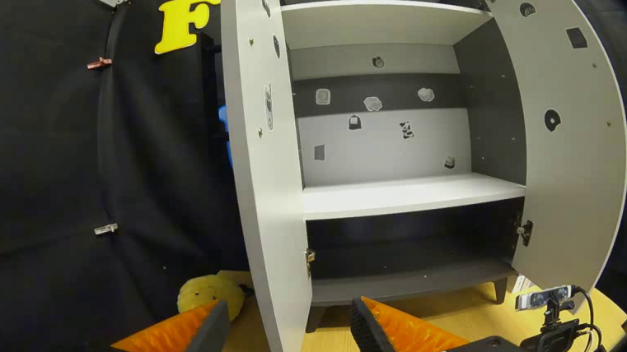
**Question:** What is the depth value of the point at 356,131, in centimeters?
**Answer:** It's roughly 70.1 centimeters from the lens.

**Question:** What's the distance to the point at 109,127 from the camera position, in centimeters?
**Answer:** The depth is 74.0 centimeters.

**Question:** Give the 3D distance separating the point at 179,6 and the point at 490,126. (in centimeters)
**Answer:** My estimate is 119.7 centimeters.

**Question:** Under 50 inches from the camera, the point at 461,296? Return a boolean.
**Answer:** true

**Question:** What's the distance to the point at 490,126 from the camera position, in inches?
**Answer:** About 21.8 inches.

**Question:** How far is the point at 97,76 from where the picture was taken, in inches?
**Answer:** Roughly 27.8 inches.

